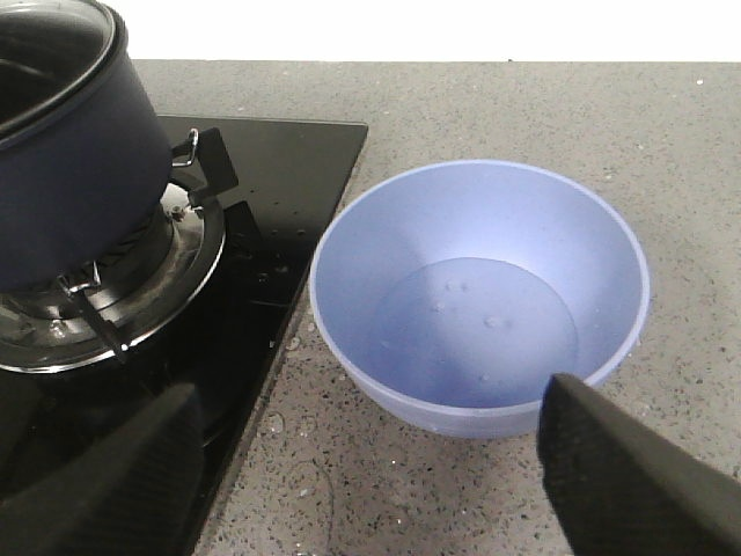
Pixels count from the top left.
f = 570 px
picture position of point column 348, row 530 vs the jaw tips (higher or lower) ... lower
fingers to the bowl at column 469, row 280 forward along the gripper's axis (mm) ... 205
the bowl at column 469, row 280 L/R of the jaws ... right
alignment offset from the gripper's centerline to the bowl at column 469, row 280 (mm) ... 57 right, then 52 down
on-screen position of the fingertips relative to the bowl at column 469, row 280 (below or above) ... below
